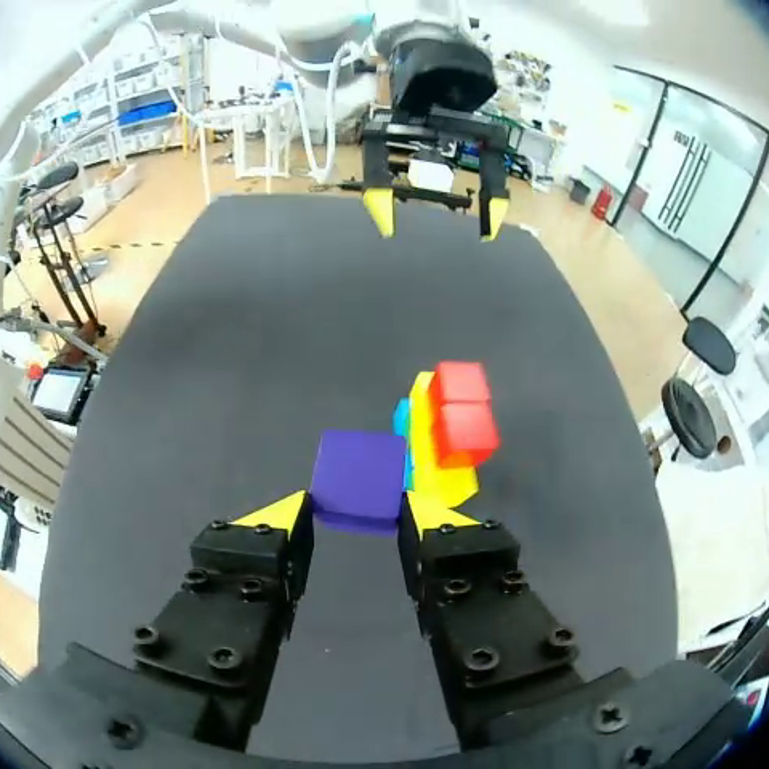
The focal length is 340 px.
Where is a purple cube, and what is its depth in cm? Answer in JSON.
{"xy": [359, 465], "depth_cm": 10.8}
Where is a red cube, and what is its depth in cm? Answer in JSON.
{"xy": [465, 436], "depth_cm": 18.2}
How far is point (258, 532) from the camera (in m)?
0.072
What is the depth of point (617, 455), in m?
0.322
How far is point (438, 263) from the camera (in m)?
0.496
